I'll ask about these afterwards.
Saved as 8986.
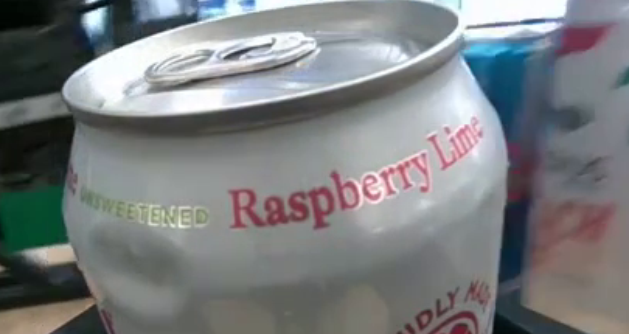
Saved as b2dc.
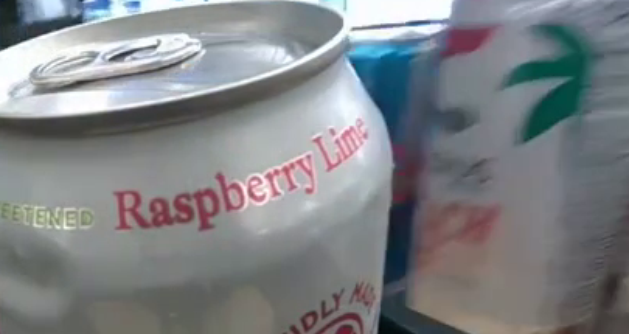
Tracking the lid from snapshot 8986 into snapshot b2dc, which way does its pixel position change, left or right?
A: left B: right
A
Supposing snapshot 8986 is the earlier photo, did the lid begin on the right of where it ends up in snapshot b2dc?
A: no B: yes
B
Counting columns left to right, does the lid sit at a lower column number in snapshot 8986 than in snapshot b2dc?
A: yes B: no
B
